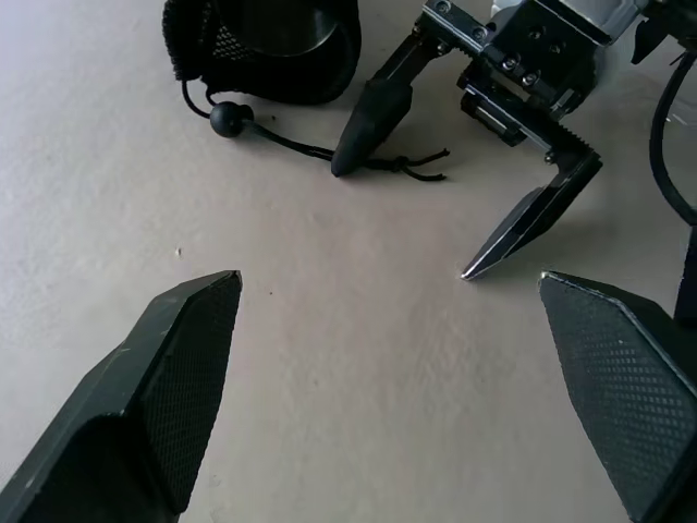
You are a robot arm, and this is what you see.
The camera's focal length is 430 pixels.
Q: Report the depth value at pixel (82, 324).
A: Roughly 137 mm.
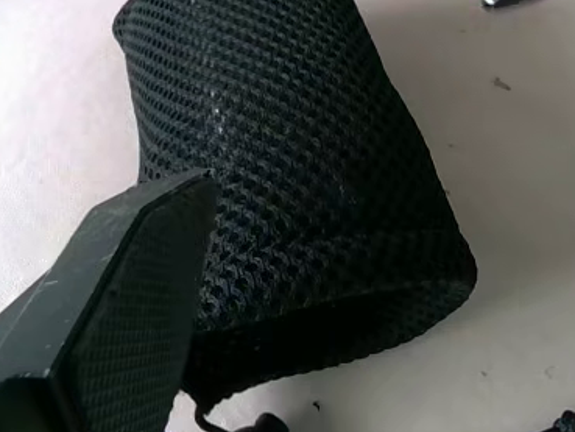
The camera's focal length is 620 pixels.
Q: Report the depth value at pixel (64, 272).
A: Roughly 71 mm.
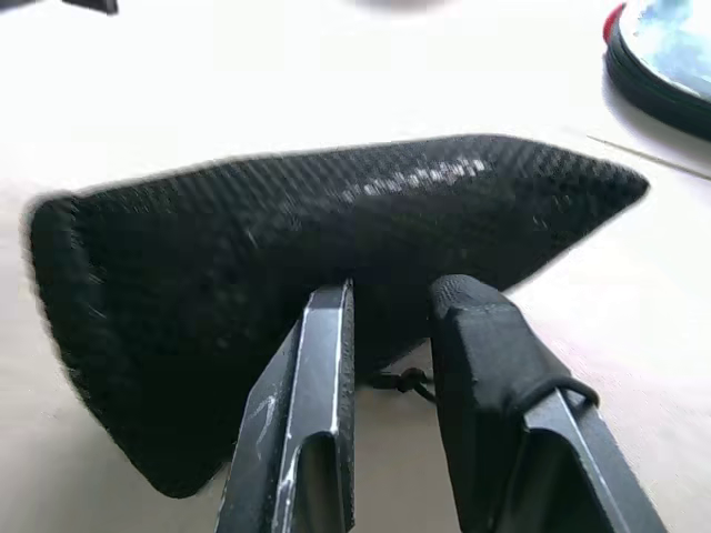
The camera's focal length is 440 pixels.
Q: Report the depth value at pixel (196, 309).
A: Roughly 90 mm.
